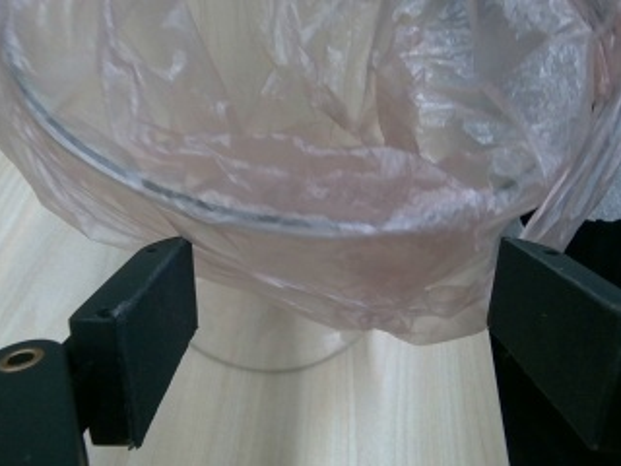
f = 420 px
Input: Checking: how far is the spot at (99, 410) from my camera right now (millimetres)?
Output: 69 millimetres
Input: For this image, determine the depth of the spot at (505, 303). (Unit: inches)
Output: 3.7 inches
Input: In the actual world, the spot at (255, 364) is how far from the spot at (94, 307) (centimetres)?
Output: 16.5 centimetres
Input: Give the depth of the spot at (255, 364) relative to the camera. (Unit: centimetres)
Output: 22.4 centimetres
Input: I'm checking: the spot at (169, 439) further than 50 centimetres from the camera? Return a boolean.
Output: False
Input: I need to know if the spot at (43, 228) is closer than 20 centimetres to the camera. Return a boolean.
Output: False
